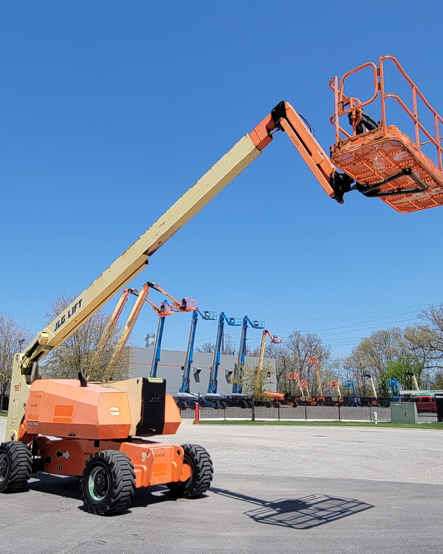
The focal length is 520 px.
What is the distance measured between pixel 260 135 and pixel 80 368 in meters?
28.4

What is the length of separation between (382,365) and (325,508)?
74.5 metres

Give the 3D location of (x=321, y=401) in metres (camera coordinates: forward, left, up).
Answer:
(62.42, -11.97, -14.99)

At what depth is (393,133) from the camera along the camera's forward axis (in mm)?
6362

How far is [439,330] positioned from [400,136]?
2428 inches

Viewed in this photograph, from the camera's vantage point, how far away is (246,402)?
185 feet

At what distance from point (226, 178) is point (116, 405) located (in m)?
4.72

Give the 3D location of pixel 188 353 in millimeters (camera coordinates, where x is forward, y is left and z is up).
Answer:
(61857, 3998, -9076)

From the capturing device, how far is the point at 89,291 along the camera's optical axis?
11.0 m

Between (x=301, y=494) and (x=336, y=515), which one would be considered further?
(x=301, y=494)

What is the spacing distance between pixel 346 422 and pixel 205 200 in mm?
31484

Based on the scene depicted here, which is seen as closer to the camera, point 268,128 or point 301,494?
point 268,128

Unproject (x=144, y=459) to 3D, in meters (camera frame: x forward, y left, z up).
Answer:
(9.19, 1.36, -3.23)

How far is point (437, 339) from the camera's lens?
62608 millimetres

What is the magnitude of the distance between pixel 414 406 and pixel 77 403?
2934 centimetres

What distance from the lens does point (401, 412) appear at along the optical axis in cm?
3436

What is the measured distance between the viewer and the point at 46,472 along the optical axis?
36.0ft

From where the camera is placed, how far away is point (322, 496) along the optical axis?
10669 mm

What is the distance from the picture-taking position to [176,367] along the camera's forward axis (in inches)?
2954

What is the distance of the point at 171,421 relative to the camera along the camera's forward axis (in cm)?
1051
